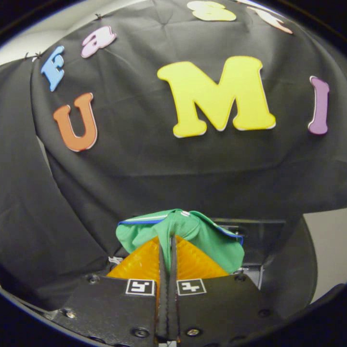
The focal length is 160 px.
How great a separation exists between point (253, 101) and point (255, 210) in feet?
1.78

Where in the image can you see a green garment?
[216,239]

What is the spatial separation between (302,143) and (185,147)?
486mm

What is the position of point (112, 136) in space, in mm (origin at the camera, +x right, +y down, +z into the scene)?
(-262, -184, 638)

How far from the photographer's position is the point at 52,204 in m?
0.74

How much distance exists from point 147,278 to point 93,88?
75.9 cm

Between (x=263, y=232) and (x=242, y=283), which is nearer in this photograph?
(x=242, y=283)

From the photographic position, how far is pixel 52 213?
73.7 cm

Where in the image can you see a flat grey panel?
(344,241)

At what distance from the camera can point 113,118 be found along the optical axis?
1.935ft

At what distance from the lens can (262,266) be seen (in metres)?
0.34

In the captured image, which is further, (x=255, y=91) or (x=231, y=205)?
(x=231, y=205)

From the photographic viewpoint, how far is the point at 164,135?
574mm

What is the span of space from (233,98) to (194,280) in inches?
21.29

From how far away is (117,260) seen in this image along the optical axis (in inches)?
43.73

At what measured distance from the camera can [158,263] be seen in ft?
0.30

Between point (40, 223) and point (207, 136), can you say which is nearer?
point (207, 136)

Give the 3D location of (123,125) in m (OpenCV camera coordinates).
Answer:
(-0.202, -0.225, 0.598)

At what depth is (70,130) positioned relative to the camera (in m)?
0.66
